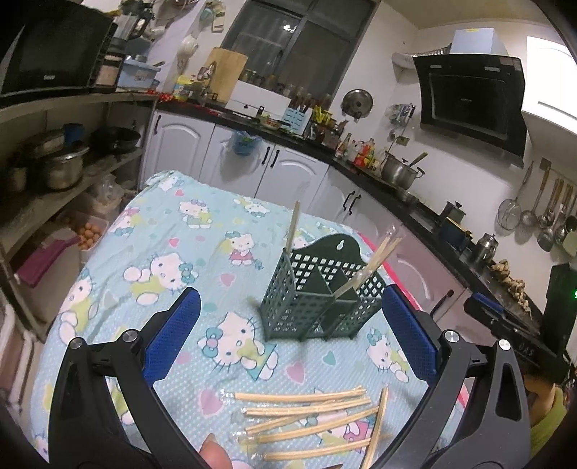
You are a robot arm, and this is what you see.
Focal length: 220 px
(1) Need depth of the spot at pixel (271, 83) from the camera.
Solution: 64.8 inches
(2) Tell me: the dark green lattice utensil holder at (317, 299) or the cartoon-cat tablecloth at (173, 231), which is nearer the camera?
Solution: the dark green lattice utensil holder
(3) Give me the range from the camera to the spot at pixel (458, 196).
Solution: 41.9 inches
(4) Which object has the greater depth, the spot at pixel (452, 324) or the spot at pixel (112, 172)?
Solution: the spot at pixel (112, 172)
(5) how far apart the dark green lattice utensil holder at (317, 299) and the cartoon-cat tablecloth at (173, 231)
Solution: 12.7 inches
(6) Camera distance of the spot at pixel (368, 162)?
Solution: 66.0 inches
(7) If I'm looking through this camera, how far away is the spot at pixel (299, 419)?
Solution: 7.9 inches
